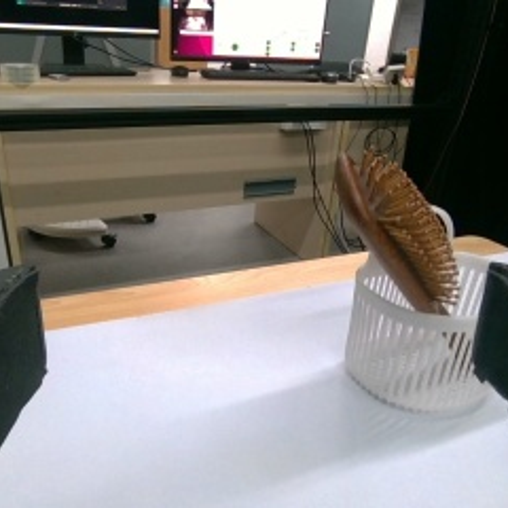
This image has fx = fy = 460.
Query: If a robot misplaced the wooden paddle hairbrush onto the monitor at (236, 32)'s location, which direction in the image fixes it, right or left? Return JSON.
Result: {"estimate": "right"}
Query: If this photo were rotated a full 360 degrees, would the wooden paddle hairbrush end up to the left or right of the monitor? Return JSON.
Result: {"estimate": "right"}
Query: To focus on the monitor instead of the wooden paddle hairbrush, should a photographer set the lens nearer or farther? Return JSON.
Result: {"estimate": "farther"}
